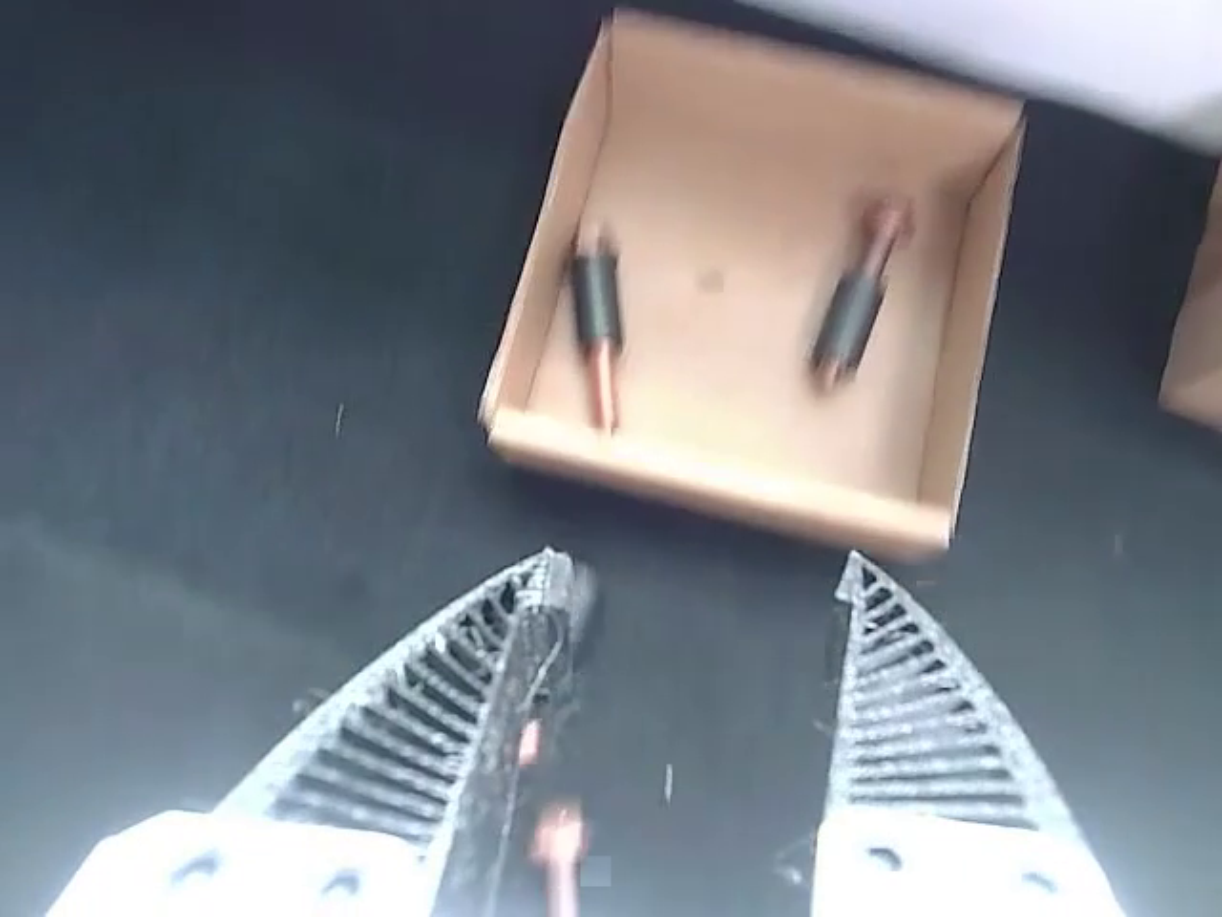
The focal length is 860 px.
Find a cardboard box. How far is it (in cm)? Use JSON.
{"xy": [707, 480], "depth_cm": 28.5}
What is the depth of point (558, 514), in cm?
32.4
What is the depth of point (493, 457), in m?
0.33
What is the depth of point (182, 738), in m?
0.30
